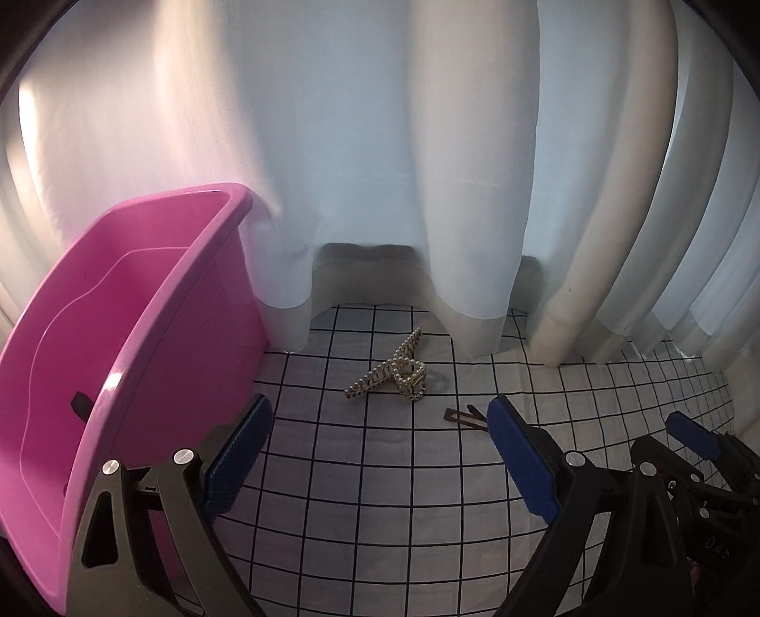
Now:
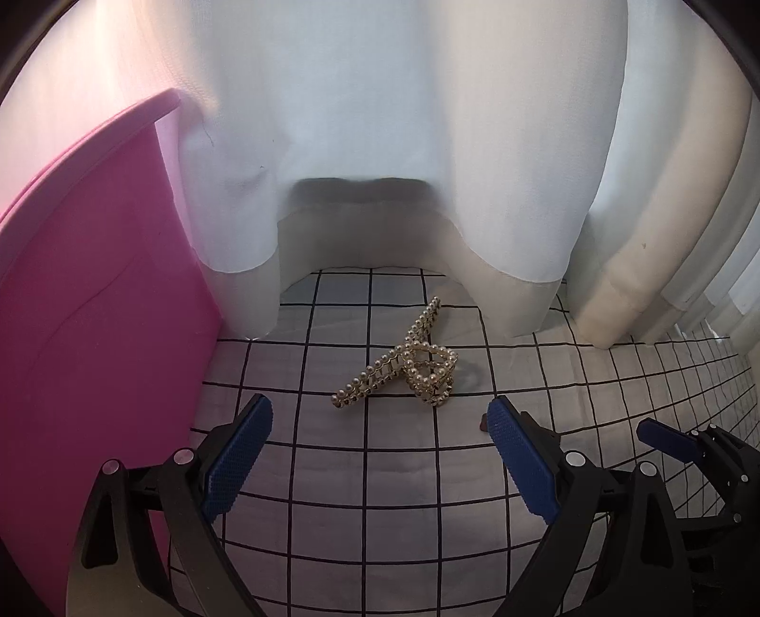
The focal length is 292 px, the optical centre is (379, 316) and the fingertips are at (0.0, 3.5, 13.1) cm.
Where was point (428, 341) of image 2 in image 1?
[411, 357]
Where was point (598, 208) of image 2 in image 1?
[545, 261]
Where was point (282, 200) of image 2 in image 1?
[315, 257]
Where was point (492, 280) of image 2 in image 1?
[455, 317]
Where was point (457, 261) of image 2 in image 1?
[433, 302]
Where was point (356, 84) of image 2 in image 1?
[364, 180]
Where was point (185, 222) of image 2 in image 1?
[250, 274]
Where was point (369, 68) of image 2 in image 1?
[372, 168]
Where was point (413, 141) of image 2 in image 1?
[403, 219]
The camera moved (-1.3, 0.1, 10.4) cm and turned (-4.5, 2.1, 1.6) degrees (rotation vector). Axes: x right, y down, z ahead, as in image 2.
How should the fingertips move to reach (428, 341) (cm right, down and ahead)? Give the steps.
In image 1: (411, 357)
Lens distortion: small
Corrected for the turn = (411, 357) rotated by (4.5, -2.1, -1.6) degrees = (401, 333)
Disparity in x = 401 - 428 = -27 px
Pixels from centre = 401 - 379 = 22 px
Depth = (focal length * move right - pixels from centre * move ahead) / disparity = (292 * (-1.3) - 22 * 10.4) / (-27) = (-379.6 - 228.8) / (-27) = -608.4 / (-27) = 22.5 cm
Right of the camera = (x - centre x) * depth / focal length = (428 - 379) * 22.5 / 292 = 3.8 cm
Down from the camera = (y - centre y) * depth / focal length = (341 - 316) * 22.5 / 292 = 1.9 cm
From the fingertips = (right, down, depth) - fingertips = (3.8, 1.9, 22.5) - (0.0, 3.5, 13.1) = (3.8, -1.6, 9.4) cm
Between the fingers? no
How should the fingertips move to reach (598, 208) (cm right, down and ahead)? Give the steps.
In image 1: (545, 261)
Lens distortion: too large to triangulate
Estimated depth: about 19.2 cm
Right of the camera: about 19.5 cm
Down from the camera: about -9.6 cm
From the fingertips = (right, down, depth) - fingertips = (19.5, -9.6, 19.2) - (0.0, 3.5, 13.1) = (19.5, -13.1, 6.1) cm
Between the fingers? no
